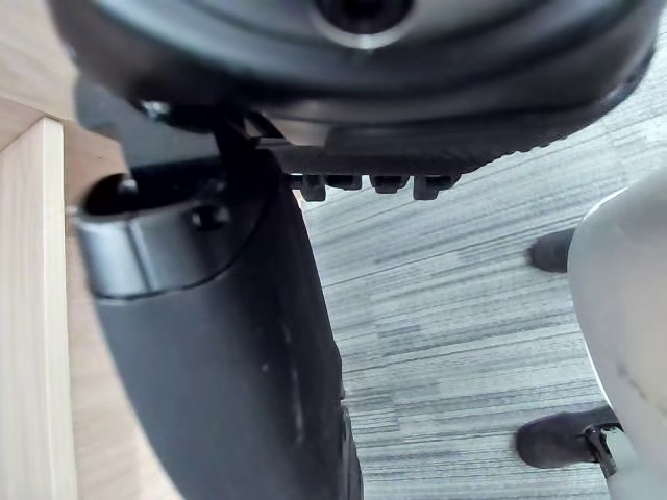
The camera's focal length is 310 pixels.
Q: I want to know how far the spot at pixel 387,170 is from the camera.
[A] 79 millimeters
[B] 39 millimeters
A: [A] 79 millimeters
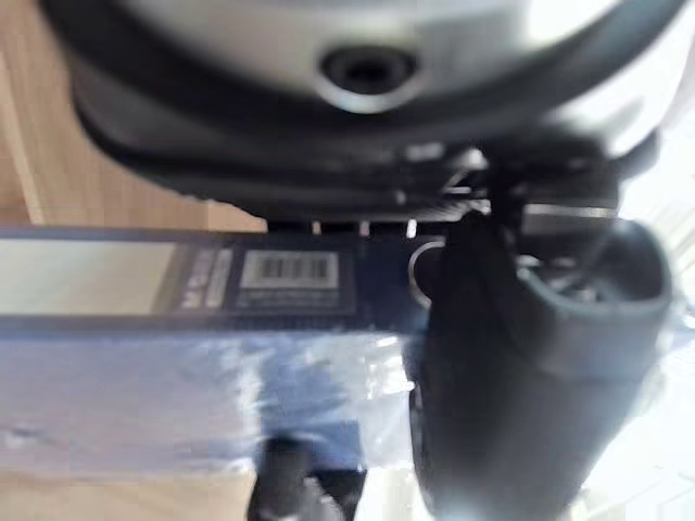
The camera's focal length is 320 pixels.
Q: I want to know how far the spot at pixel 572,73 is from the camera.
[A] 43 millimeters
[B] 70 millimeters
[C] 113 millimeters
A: [A] 43 millimeters
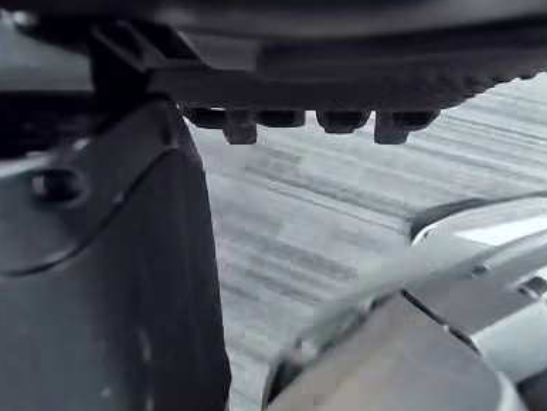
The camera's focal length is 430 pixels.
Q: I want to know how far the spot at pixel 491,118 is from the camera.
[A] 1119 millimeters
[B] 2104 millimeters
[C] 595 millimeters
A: [C] 595 millimeters
